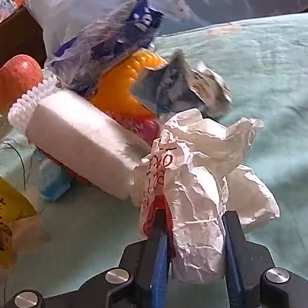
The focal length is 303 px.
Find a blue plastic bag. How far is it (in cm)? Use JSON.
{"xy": [108, 42], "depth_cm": 21.0}
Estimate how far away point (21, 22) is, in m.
1.787
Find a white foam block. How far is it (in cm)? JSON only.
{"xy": [84, 140], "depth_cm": 17.7}
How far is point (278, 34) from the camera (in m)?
0.293
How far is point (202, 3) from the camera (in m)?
0.560
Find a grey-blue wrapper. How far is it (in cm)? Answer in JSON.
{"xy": [182, 87], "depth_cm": 20.9}
